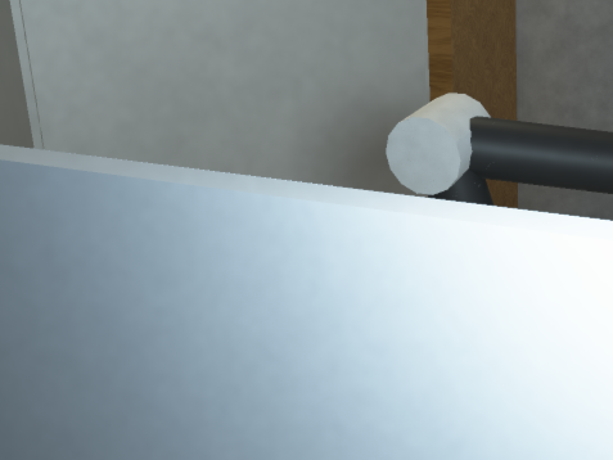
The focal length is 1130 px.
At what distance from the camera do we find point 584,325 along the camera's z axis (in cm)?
47.4

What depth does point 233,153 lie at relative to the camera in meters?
1.126

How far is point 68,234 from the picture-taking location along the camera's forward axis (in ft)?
1.979

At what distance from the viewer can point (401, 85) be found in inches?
47.88

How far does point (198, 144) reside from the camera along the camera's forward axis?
110.2cm

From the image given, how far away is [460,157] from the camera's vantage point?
87.2 cm

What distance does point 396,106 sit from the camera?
1.220 metres

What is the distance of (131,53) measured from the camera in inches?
40.80

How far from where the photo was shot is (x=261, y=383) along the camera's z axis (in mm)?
576
